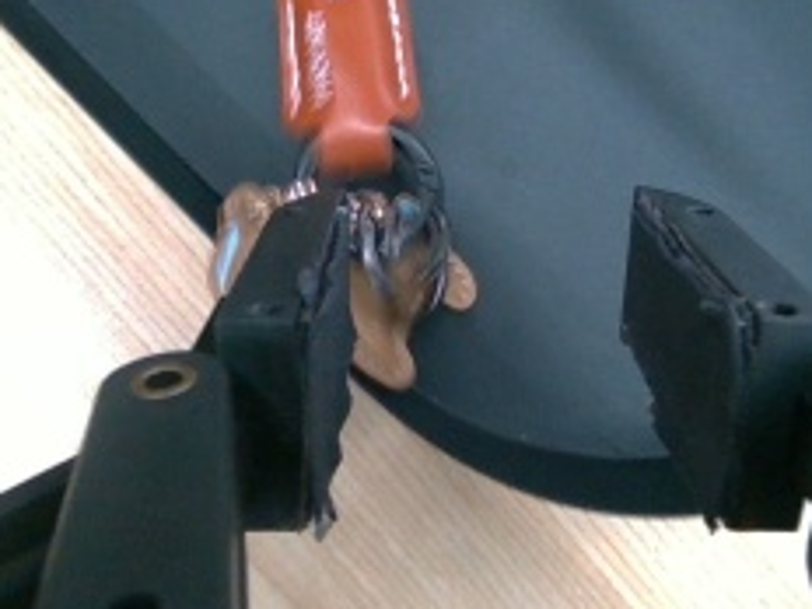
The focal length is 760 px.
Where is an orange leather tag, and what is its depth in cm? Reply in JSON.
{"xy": [351, 92], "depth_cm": 14.9}
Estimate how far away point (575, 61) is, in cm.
16.8
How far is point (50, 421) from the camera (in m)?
0.169
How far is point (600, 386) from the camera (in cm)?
16.6
